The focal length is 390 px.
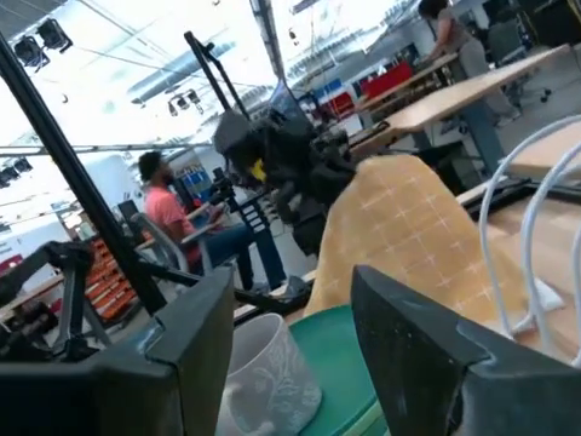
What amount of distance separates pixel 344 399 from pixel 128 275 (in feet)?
1.827

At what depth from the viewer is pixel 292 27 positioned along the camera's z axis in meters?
5.170

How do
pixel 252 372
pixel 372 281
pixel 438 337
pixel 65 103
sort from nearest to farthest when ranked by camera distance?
pixel 438 337 → pixel 372 281 → pixel 252 372 → pixel 65 103

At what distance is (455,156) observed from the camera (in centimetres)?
239.9

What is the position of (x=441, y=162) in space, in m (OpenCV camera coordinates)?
(0.903, -0.332, 2.445)

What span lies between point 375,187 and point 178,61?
518.5cm

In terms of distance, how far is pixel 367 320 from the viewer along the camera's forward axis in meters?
0.096

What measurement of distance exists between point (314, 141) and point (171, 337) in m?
0.520

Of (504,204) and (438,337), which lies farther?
(504,204)

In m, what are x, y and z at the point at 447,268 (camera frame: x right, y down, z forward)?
(0.189, 0.061, 0.493)

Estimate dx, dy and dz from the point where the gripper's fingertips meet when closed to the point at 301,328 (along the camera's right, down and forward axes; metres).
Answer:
(0.012, 0.127, 0.410)

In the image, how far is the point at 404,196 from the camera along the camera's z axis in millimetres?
527

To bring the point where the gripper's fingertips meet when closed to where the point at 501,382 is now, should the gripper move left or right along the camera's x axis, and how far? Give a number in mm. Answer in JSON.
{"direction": "right", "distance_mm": 25}

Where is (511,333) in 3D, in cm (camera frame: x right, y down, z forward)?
(23.0, 12.1, 42.7)

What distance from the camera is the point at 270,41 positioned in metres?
5.128

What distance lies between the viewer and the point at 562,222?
595 mm

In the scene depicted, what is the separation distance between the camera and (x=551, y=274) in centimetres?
49.3

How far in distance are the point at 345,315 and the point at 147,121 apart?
5.148 m

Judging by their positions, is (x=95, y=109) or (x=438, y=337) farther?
(x=95, y=109)

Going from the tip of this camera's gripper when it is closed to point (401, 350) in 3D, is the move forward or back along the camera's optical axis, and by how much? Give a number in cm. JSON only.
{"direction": "back", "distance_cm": 3.1}

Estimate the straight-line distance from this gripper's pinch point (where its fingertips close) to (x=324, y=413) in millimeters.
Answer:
335

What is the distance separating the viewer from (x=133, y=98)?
4941mm

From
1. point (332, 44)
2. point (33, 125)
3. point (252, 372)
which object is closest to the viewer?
point (252, 372)

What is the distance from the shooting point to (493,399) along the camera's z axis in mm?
54

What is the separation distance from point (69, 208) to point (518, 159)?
5.230 meters

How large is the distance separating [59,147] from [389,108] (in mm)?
3845

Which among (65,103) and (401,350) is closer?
(401,350)
